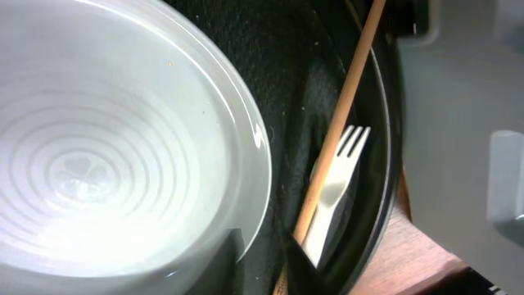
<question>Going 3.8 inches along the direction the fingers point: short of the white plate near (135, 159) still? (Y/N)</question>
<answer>N.</answer>
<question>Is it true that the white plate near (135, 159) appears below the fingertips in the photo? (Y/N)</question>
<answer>N.</answer>
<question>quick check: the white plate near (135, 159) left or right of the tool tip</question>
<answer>left</answer>
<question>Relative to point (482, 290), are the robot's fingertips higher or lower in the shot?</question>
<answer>Higher.</answer>
